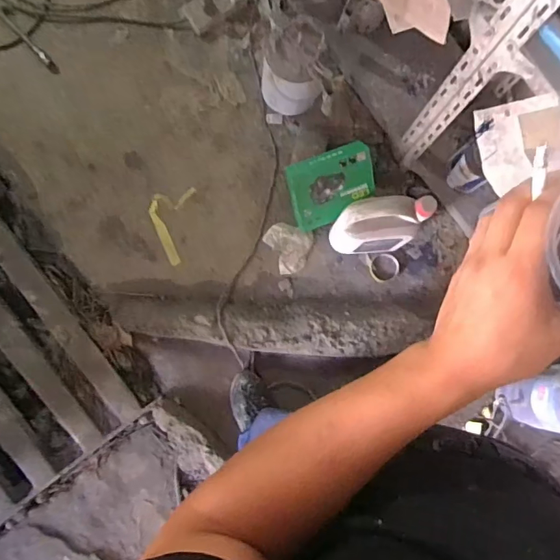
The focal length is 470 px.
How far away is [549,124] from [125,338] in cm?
111.9

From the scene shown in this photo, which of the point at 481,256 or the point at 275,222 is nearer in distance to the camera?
the point at 481,256

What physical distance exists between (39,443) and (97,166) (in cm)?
79.7

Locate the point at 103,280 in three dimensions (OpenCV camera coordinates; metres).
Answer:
(-0.508, 0.005, 1.393)

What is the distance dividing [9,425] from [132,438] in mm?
311

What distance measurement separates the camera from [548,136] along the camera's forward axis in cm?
87.0

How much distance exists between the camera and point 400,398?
12.09 inches

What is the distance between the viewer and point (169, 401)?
126.5cm

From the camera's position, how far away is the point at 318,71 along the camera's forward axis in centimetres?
124.5

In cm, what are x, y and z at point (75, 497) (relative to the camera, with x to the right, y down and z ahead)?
(-54.0, 57.5, 122.9)

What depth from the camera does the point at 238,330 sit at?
1.300 meters

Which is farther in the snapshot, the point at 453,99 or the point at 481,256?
the point at 453,99

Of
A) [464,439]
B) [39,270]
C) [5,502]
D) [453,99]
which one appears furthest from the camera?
[39,270]

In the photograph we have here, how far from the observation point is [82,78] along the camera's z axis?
4.831ft

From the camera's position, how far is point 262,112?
4.781 feet

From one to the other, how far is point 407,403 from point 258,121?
1.283 m

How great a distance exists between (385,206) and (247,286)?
0.459 metres

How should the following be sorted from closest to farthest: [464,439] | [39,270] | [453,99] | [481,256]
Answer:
[481,256], [464,439], [453,99], [39,270]

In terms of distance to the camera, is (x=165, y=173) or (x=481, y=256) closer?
(x=481, y=256)

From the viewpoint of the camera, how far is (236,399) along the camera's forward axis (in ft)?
4.147

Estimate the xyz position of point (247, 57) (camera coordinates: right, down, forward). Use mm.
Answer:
(-96, -660, 1476)

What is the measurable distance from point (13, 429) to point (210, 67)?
1.151m

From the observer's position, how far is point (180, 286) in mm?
1351
